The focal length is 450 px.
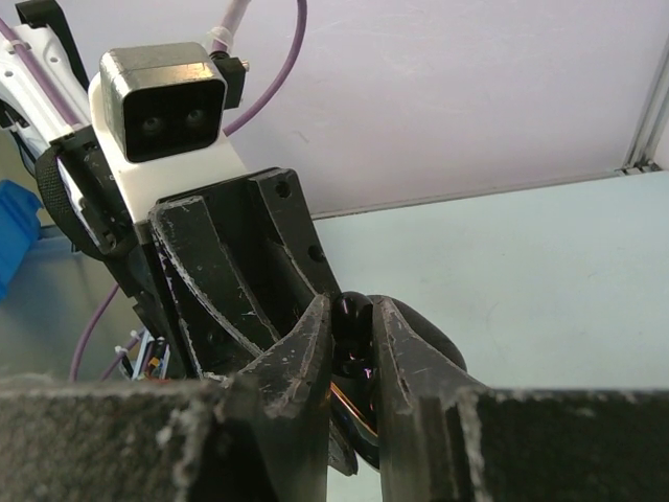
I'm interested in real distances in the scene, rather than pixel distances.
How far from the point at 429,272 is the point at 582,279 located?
0.211 meters

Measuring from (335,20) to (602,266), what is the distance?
0.515 m

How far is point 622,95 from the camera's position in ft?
2.415

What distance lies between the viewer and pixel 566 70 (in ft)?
2.300

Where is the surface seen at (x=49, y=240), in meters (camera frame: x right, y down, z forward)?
(-0.518, -0.020, 0.836)

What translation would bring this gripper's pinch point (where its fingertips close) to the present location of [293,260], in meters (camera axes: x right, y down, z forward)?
(-0.024, -0.014, 0.049)

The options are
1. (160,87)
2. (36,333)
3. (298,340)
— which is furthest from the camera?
(36,333)

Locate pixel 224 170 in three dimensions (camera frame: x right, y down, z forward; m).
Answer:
(-0.052, -0.038, 0.213)

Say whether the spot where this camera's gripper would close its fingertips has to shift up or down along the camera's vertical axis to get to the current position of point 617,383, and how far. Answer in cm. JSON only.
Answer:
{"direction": "down", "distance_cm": 13.2}

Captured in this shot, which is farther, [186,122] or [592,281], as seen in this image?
[592,281]

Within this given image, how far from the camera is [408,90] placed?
710 mm

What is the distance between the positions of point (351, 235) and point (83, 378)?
16.84 inches

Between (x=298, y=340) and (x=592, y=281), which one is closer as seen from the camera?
(x=298, y=340)

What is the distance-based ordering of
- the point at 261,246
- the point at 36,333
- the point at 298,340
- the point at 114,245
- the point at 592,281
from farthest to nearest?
1. the point at 36,333
2. the point at 592,281
3. the point at 114,245
4. the point at 261,246
5. the point at 298,340

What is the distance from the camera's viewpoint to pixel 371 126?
75.0cm

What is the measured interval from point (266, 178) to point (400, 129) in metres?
0.599

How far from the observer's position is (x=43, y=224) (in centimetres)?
86.0

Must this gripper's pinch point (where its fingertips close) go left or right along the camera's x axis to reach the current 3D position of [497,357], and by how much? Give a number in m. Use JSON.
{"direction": "right", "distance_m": 0.193}

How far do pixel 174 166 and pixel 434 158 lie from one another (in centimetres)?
66.1

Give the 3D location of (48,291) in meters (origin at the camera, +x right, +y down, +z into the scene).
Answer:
(-0.457, 0.064, 0.735)

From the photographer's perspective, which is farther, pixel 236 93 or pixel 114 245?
pixel 114 245

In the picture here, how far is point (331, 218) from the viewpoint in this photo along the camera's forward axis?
77.7 centimetres

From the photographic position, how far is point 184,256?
0.178 metres

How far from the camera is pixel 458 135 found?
769 millimetres

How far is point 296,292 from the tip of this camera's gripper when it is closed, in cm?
5.6

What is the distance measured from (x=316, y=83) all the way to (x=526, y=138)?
1.255ft

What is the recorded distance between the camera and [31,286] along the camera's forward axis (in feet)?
2.459
